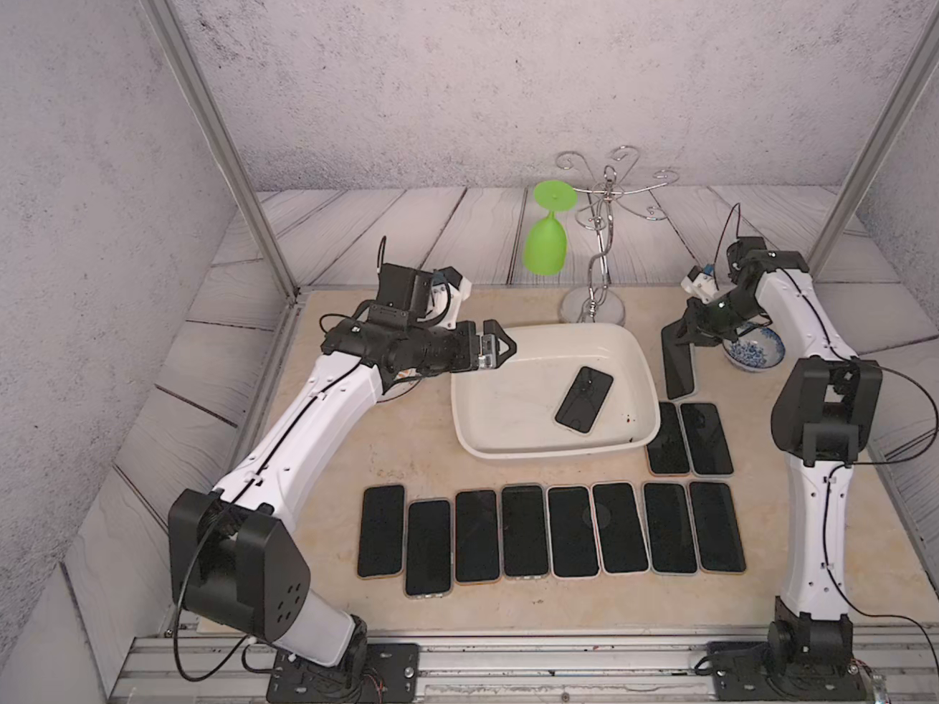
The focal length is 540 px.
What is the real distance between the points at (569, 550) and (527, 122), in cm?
73.7
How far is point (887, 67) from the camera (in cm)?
90.4
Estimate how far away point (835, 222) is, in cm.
111.5
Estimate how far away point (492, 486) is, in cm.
93.6
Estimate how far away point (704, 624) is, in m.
0.793
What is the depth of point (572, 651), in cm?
77.9
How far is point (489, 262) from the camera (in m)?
1.211
